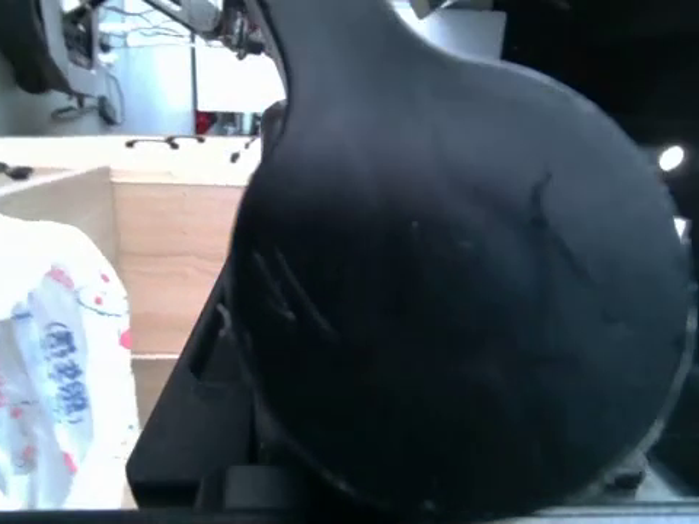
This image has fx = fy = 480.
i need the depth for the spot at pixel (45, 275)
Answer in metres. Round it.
0.41 metres.
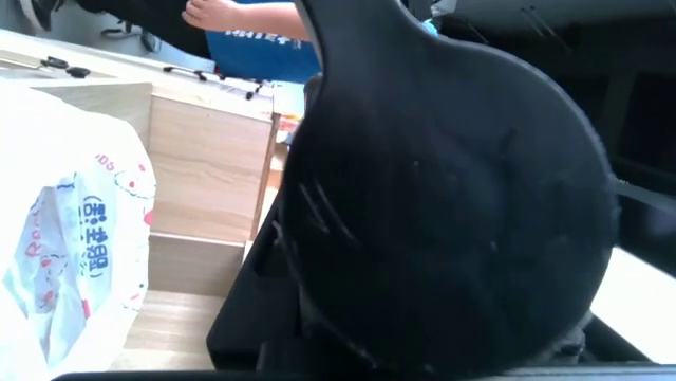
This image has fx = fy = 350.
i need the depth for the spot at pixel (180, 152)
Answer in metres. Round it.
0.74 metres.
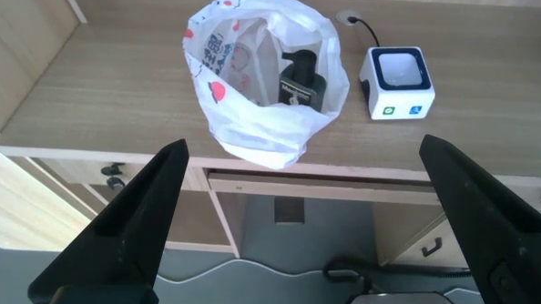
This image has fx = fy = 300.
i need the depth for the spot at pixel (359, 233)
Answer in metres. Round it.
1.11 metres.
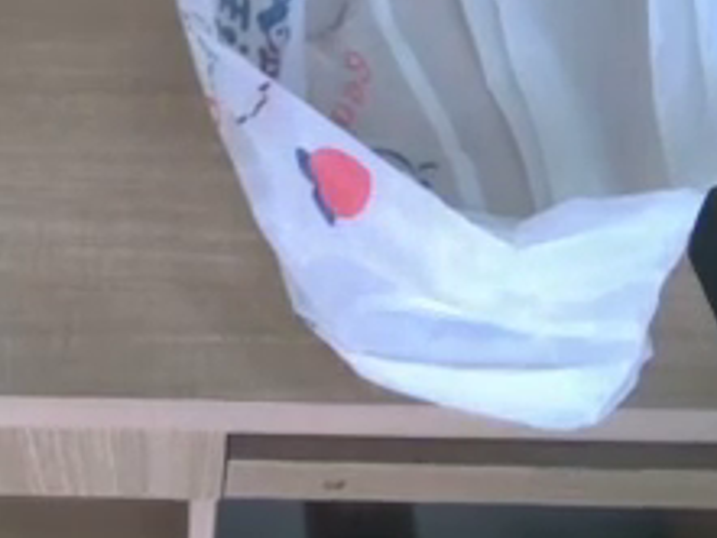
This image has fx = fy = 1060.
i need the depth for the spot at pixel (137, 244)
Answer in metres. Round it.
0.45 metres.
